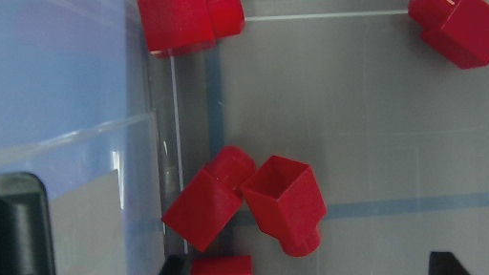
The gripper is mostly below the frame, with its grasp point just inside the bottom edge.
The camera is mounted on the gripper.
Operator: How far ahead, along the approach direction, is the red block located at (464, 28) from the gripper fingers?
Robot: 11.9 cm.
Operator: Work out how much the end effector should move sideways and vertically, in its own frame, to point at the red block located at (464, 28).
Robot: Right: 10.2 cm, then up: 9.3 cm.
